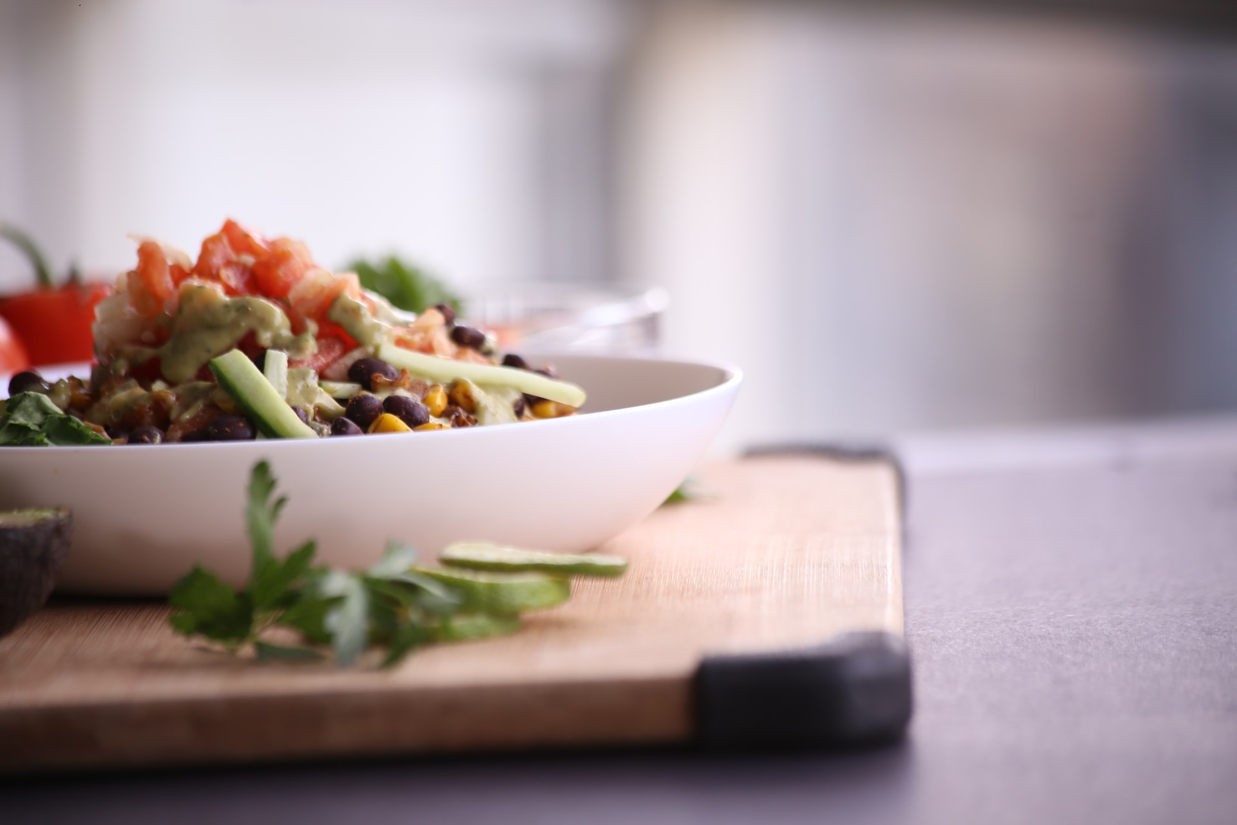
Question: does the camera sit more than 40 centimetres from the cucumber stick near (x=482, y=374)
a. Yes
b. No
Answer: a

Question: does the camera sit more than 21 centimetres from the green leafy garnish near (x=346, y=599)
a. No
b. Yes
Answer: b

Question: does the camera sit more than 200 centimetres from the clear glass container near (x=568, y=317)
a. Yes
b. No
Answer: b

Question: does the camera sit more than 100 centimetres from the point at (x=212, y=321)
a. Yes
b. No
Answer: b

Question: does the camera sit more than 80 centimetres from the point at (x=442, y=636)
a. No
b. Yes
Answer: a

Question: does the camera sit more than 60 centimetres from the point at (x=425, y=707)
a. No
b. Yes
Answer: a

